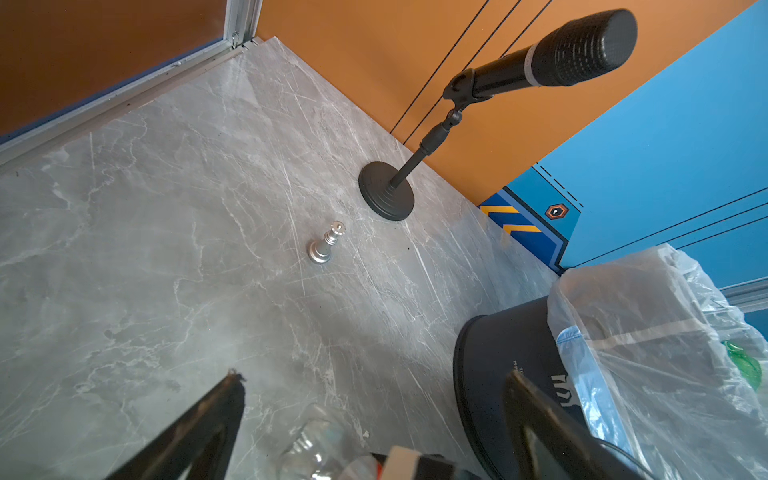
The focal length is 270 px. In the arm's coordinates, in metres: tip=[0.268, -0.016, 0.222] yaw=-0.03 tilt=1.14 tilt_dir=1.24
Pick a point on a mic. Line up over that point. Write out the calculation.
Mic: pixel (590, 45)
Where the gripper would land: (245, 415)
Error right in the image ≈ 0.128 m
Error up in the image ≈ 0.206 m
Image right, in the arm's axes = (cos(yaw), sin(yaw)) = (cos(-0.03), sin(-0.03)) = (1.000, -0.030)
Image up, in the arm's axes = (-sin(yaw), cos(yaw)) = (0.030, 1.000)
Move = error right * image right + error up * image up = 0.128 * (1.000, -0.030) + 0.206 * (0.030, 1.000) = (0.134, 0.202) m
Goal = tip + move = (0.268, -0.016) + (0.134, 0.202) = (0.402, 0.186) m
Distance to move = sqrt(0.134^2 + 0.202^2) = 0.242 m
Lined up before moving (within 0.02 m)? 0.242 >= 0.02, so no
